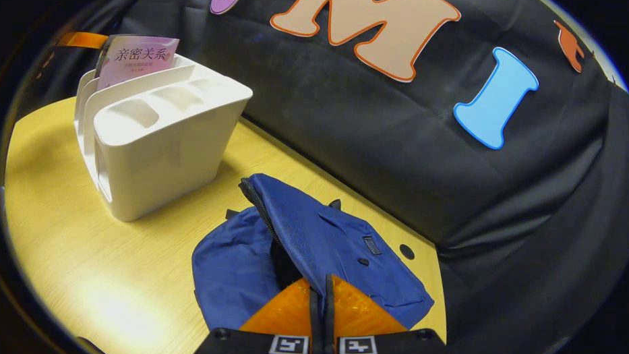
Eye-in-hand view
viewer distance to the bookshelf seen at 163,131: 0.20 meters
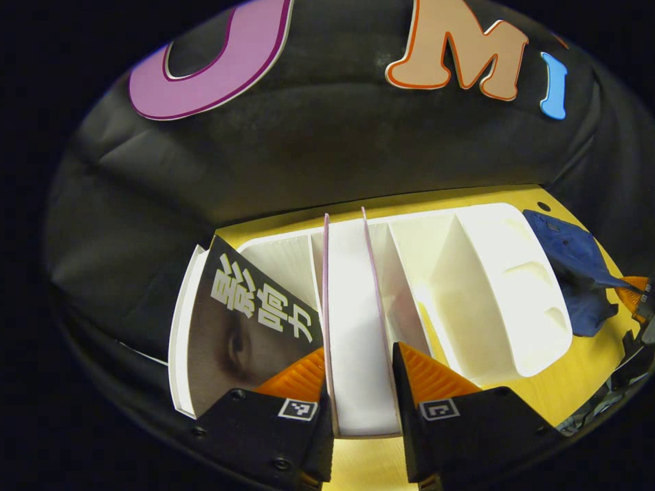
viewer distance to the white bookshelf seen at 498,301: 0.16 meters
